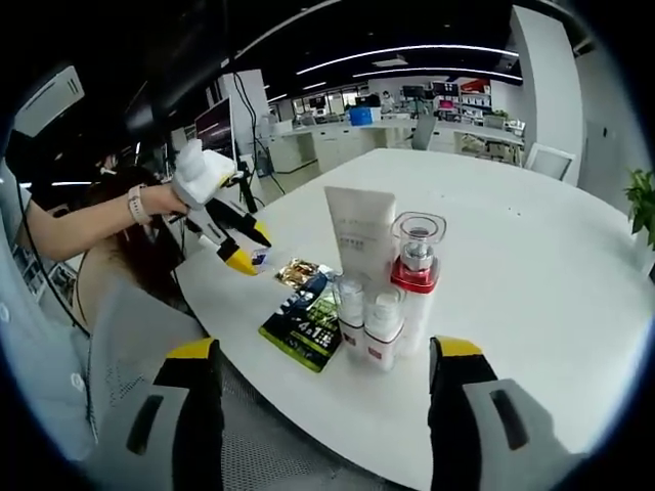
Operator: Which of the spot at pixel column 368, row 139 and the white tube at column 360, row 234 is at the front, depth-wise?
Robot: white tube at column 360, row 234
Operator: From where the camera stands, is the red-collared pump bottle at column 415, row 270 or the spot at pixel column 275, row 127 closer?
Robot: red-collared pump bottle at column 415, row 270
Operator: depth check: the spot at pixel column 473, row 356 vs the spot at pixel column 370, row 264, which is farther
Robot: spot at pixel column 370, row 264
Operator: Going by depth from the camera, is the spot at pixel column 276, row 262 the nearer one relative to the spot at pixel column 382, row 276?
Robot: no
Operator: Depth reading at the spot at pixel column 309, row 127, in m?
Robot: 3.154
